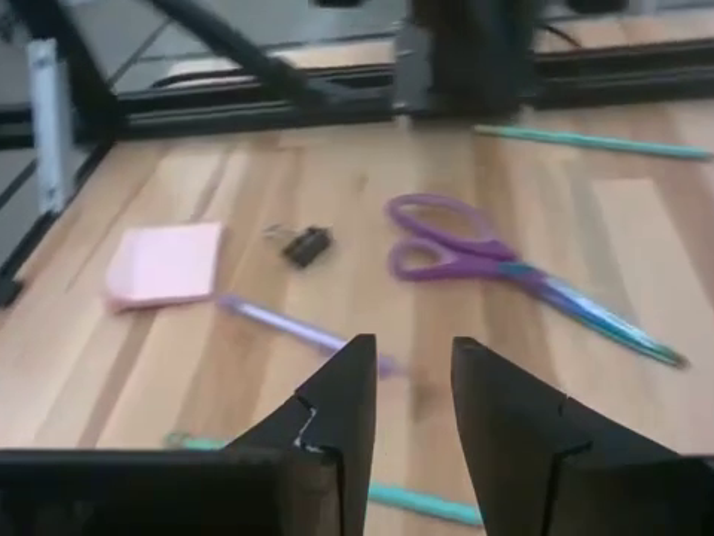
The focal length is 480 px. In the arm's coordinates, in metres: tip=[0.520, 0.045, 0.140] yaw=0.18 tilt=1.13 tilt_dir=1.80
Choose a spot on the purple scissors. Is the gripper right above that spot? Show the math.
Purple scissors: pixel (472, 258)
Spot straight below the gripper: below the picture
Error right in the picture ≈ 0.044 m
Error up in the picture ≈ 0.168 m
Picture right, in the arm's axes = (cos(yaw), sin(yaw)) = (cos(0.18), sin(0.18)) = (0.984, 0.179)
Picture up, in the arm's axes = (-sin(yaw), cos(yaw)) = (-0.179, 0.984)
Move = error right × picture right + error up × picture up = 0.044 × (0.984, 0.179) + 0.168 × (-0.179, 0.984) = (0.013, 0.173) m
Goal = tip + move = (0.520, 0.045) + (0.013, 0.173) = (0.533, 0.218) m
Length of the move = √(0.013² + 0.173²) = 0.173 m
Lined up (within 0.02 m)? 0.173 ≥ 0.02, so no
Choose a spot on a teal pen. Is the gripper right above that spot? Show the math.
Teal pen: pixel (567, 139)
Spot straight below the gripper: below the picture
Error right in the picture ≈ 0.140 m
Error up in the picture ≈ 0.294 m
Picture right, in the arm's axes = (cos(yaw), sin(yaw)) = (cos(0.18), sin(0.18)) = (0.984, 0.179)
Picture up, in the arm's axes = (-sin(yaw), cos(yaw)) = (-0.179, 0.984)
Move = error right × picture right + error up × picture up = 0.140 × (0.984, 0.179) + 0.294 × (-0.179, 0.984) = (0.085, 0.314) m
Goal = tip + move = (0.520, 0.045) + (0.085, 0.314) = (0.605, 0.359) m
Length of the move = √(0.085² + 0.314²) = 0.325 m
Lined up (within 0.02 m)? 0.325 ≥ 0.02, so no
